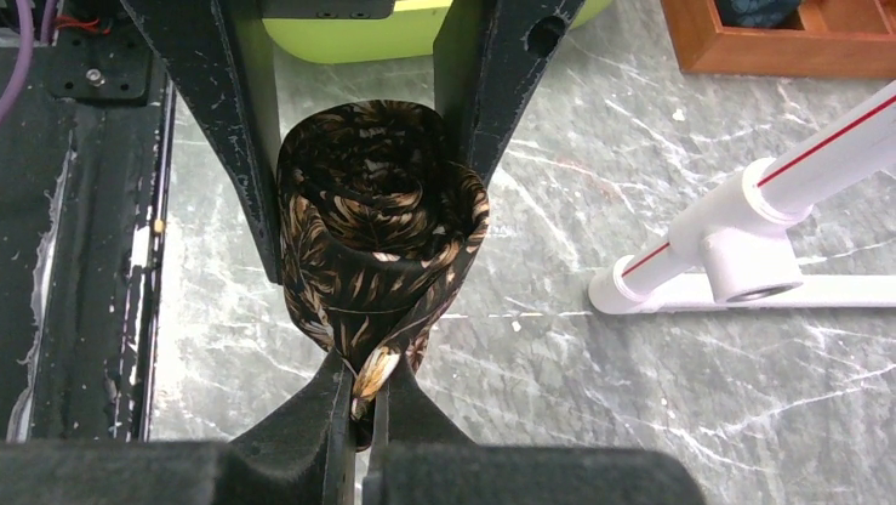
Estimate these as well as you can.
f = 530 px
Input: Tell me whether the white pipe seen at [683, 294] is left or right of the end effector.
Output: I'd say right.
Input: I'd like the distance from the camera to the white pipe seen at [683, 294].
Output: It's about 38.2 cm away.
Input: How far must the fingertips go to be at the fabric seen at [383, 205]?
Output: It's 4.7 cm.
